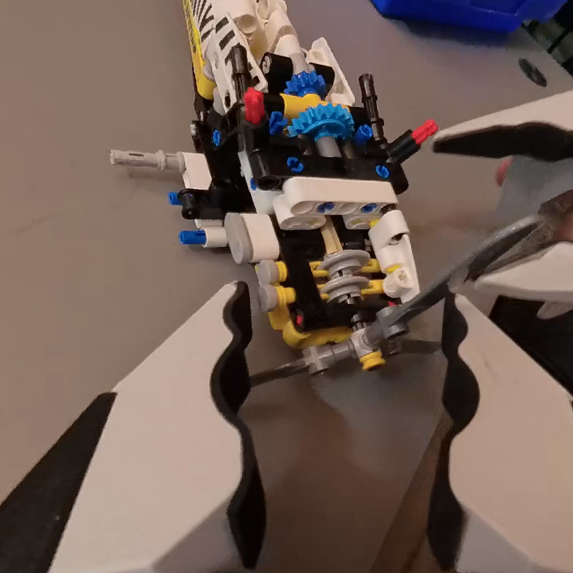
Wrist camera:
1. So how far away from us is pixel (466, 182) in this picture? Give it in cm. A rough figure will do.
28 centimetres
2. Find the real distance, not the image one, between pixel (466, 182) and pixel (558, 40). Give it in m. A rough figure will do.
3.03 metres
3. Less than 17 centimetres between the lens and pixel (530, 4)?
no
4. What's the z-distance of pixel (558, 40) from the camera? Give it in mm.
2600 millimetres
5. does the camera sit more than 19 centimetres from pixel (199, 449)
no
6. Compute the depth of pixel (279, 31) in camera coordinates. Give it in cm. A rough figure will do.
18 centimetres
